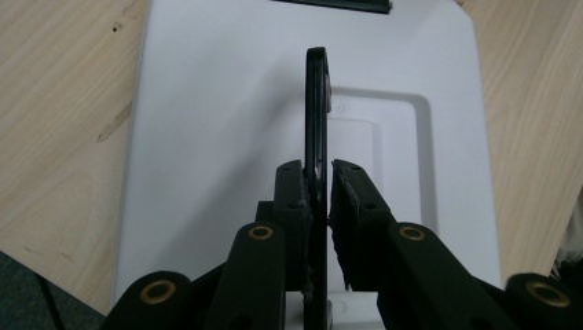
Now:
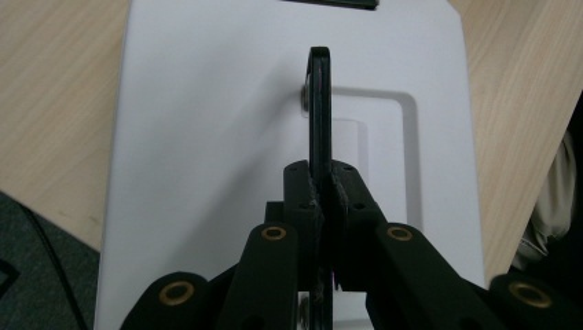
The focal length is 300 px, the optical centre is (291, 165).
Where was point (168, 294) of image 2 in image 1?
on the gripper
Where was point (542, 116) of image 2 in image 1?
[569, 138]
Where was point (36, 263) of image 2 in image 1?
[17, 271]
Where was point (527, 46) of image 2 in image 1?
[552, 62]
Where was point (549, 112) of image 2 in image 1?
[576, 134]
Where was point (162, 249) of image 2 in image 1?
hidden
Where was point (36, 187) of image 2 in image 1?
out of view
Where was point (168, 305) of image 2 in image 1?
on the gripper
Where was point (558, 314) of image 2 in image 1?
on the gripper
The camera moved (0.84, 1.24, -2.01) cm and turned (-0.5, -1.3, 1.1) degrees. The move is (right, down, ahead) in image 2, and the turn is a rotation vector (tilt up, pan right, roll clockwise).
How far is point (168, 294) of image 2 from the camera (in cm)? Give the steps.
In image 1: it moves with the camera, so can't triangulate
Depth ≈ 5.7 cm
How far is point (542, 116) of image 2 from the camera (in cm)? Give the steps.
In image 1: (569, 138)
Lens distortion: small
With the camera's turn undone = (569, 138) rotated by (0.5, 1.3, -1.1) degrees = (582, 129)
Disparity in x = 582 − 542 = 40 px
Pixels from centre = 582 − 291 = 291 px
Depth = (focal length × move right − pixels from centre × move ahead) / disparity = (300 × 0.84 − 291 × (-2.01)) / 40 = (252 − (-584.91)) / 40 = 836.91 / 40 = 20.9 cm
